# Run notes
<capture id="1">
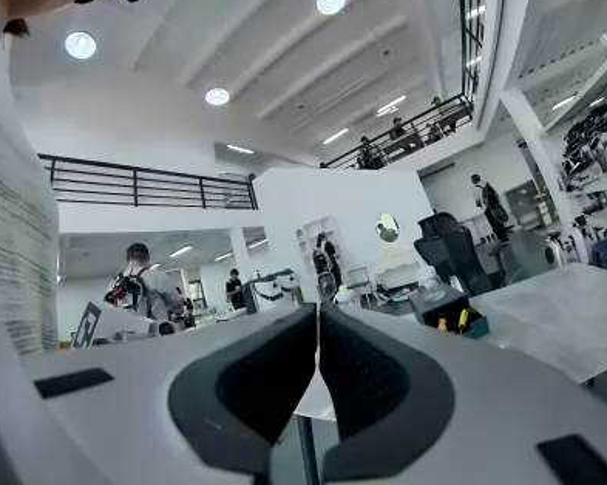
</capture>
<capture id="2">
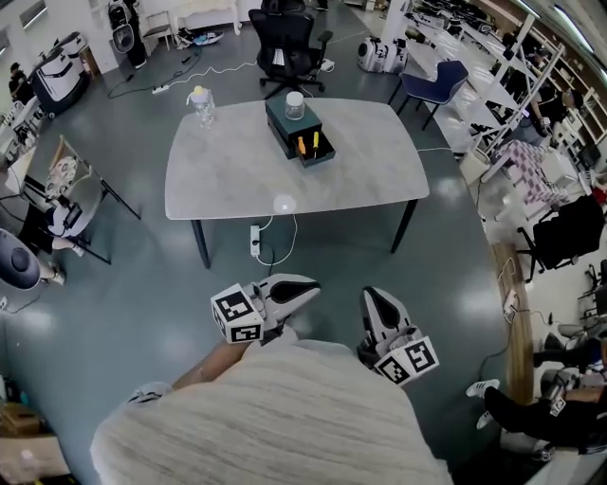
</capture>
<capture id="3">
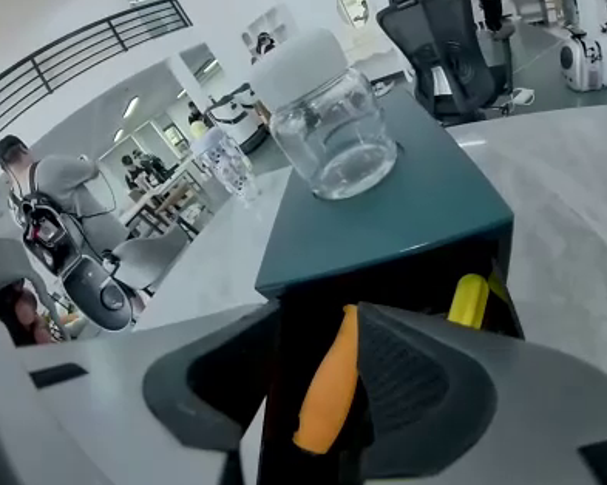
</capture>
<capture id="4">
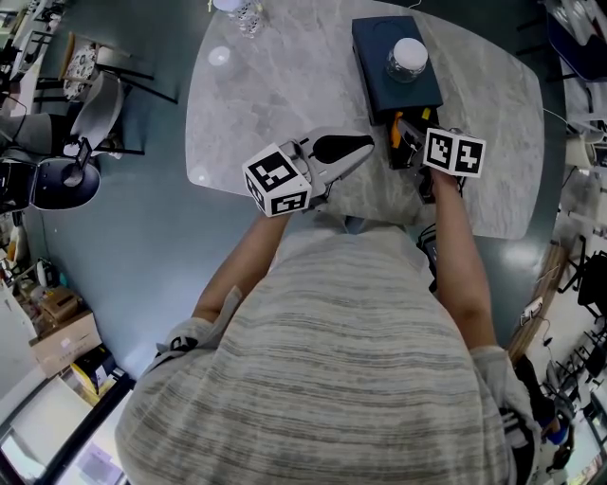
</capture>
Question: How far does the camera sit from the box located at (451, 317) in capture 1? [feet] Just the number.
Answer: 2.1

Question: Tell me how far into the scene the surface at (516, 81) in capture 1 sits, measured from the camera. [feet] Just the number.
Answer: 6.2

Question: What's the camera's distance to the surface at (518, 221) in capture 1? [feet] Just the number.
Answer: 15.0

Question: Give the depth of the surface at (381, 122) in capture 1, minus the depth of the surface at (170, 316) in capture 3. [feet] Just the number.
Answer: 21.8

